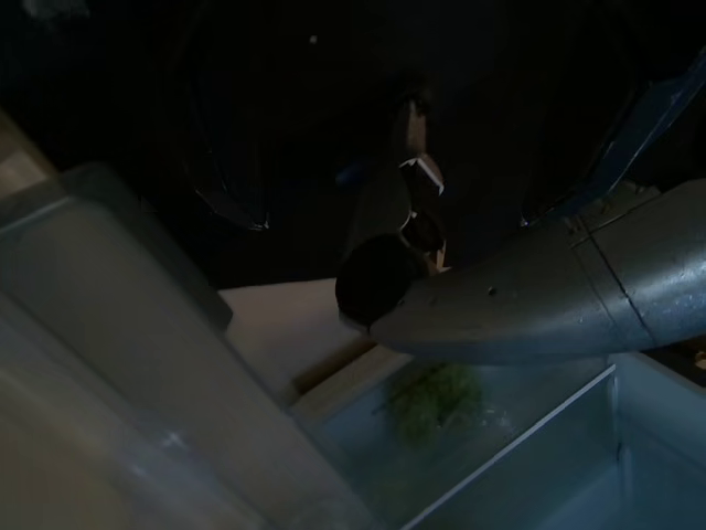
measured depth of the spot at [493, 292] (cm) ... 28.5
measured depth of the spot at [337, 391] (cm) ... 74.4
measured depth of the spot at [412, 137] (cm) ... 52.4
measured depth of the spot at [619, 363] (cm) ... 60.3
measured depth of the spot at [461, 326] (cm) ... 30.3
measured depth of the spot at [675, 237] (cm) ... 21.2
